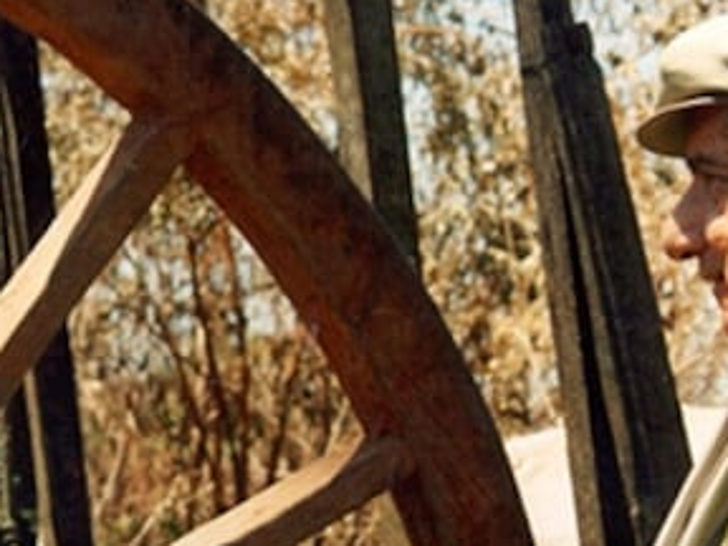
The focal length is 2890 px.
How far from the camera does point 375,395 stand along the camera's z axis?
3.40 m

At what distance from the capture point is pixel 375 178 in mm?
3718

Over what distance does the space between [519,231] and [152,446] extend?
134 centimetres

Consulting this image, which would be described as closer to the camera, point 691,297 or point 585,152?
point 585,152

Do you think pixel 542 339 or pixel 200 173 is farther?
pixel 542 339

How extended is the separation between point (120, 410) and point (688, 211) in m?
5.24

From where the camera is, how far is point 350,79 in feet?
12.3

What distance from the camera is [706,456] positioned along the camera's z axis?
2.96m

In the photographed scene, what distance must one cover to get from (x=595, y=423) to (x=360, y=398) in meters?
0.59

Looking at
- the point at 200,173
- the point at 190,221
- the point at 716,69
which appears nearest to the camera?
the point at 716,69

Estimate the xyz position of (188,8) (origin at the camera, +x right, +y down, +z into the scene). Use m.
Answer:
(-0.20, -0.30, 3.27)

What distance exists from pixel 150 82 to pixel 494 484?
0.64 metres

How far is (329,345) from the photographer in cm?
339

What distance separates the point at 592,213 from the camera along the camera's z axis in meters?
3.91

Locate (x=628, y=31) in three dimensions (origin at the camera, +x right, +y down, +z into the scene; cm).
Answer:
(83, -76, 914)

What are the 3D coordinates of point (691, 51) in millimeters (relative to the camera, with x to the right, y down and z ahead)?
(316, -213, 2822)

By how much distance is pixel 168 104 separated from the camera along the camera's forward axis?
10.7 feet

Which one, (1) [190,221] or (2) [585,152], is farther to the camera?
(1) [190,221]

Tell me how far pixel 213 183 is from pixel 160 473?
4.59m

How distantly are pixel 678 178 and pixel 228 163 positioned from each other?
18.4ft

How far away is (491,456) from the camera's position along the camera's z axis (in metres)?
3.44

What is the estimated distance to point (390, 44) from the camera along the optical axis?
3767 millimetres

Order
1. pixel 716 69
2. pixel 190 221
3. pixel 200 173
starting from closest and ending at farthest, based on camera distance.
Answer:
pixel 716 69 < pixel 200 173 < pixel 190 221
